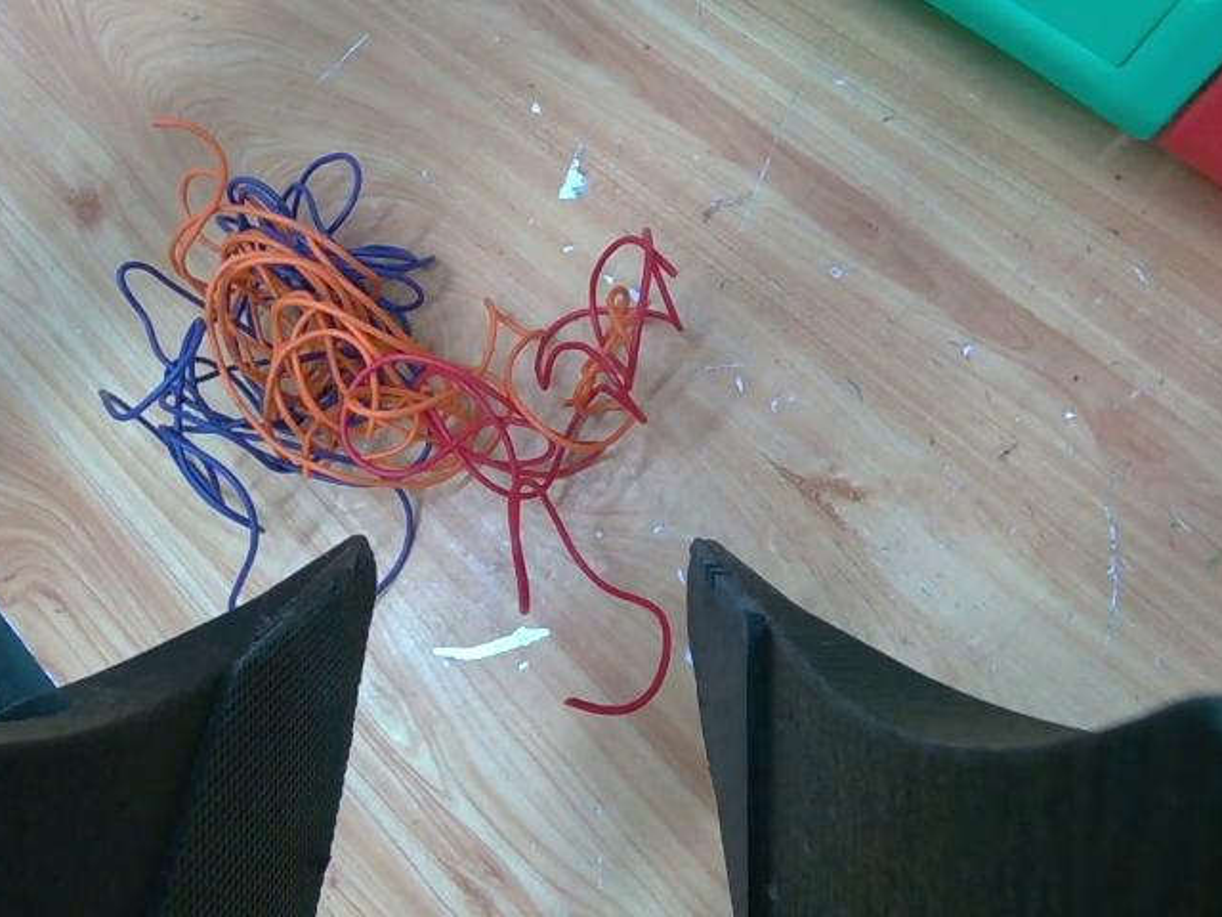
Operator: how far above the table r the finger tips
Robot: 8.1 centimeters
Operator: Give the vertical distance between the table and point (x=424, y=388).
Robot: 1.8 centimeters
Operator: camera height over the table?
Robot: 22.6 centimeters
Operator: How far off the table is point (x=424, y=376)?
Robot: 1.9 centimeters
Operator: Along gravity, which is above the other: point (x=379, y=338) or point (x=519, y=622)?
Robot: point (x=379, y=338)
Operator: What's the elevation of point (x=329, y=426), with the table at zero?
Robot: 2.7 centimeters
